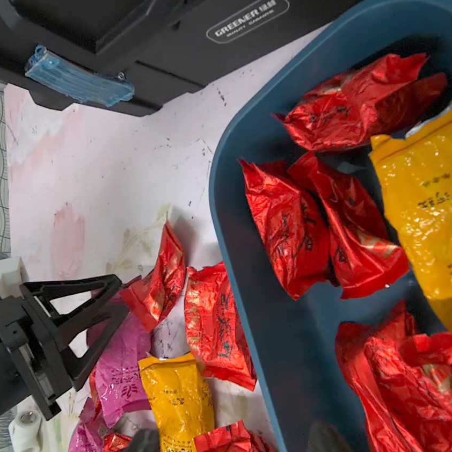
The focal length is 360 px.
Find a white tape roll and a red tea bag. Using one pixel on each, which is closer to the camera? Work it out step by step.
White tape roll: pixel (26, 425), depth ~ 57.8 cm
Red tea bag: pixel (369, 259), depth ~ 20.4 cm
Depths: 20.4 < 57.8
Closer to the camera: red tea bag
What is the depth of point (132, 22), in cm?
22.3
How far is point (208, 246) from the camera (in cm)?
34.1
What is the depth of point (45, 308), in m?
0.299
